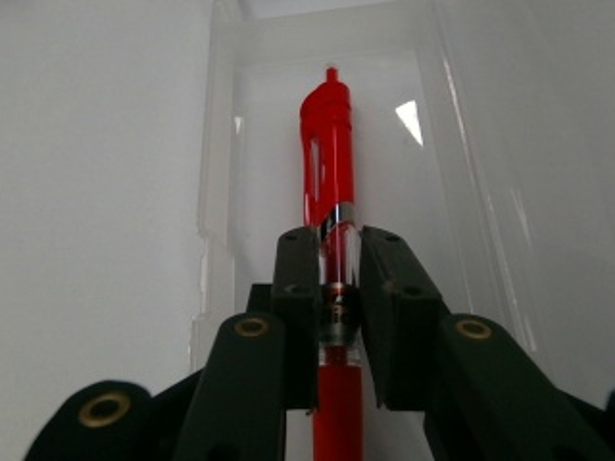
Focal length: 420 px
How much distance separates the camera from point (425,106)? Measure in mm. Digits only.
140
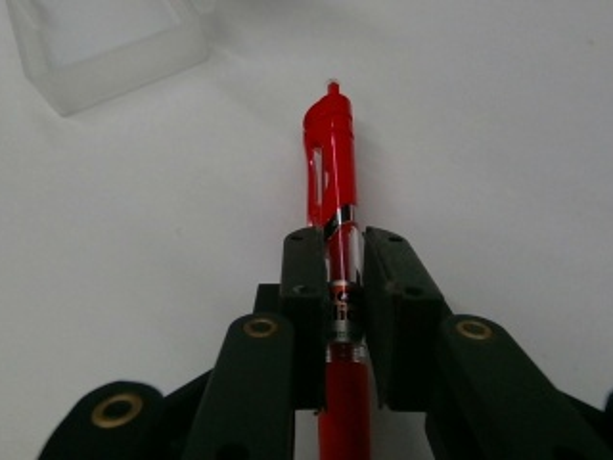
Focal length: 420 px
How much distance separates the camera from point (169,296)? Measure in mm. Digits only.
130
